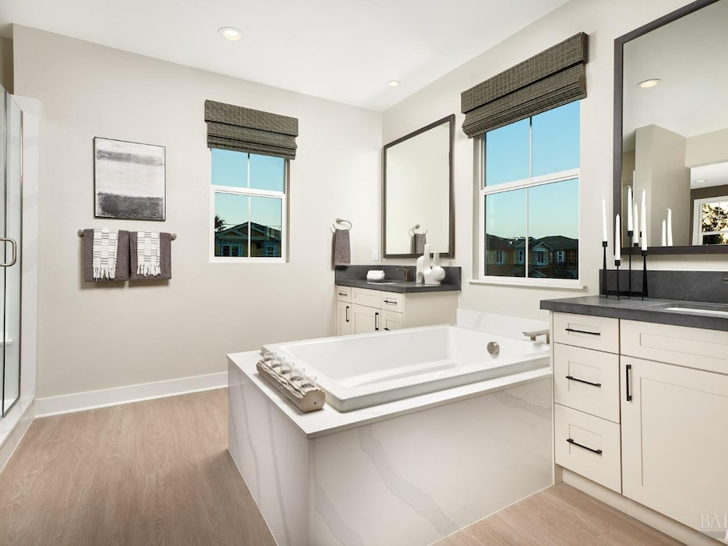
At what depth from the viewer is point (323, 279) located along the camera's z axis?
386 centimetres

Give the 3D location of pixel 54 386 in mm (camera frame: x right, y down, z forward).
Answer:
(-2154, 787, 2777)

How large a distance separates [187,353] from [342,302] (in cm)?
141

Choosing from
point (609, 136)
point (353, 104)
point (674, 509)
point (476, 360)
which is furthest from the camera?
point (353, 104)

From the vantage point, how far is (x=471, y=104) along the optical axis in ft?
9.90

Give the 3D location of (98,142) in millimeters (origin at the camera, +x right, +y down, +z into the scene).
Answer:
(-1913, -944, 2886)

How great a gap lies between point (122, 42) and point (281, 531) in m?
3.27

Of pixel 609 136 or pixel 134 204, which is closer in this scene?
pixel 609 136

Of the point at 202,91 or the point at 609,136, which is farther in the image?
the point at 202,91

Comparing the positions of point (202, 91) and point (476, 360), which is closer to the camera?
point (476, 360)

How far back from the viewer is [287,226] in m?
3.73

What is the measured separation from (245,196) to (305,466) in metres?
2.78

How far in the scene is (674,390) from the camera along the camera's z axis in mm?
1511

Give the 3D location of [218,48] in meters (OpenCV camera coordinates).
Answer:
(-1.07, -1.65, 2.94)

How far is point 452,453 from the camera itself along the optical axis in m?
1.56

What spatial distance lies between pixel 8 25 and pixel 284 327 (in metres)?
2.88

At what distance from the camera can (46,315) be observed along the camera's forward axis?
2752 millimetres

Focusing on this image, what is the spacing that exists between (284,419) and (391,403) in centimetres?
39

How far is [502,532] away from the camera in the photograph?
158 cm

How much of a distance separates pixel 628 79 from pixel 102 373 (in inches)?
151

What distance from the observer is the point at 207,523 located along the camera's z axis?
1630 millimetres

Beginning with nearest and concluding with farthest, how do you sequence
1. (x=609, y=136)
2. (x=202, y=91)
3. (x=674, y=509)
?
(x=674, y=509) < (x=609, y=136) < (x=202, y=91)

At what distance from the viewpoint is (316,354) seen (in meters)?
2.33
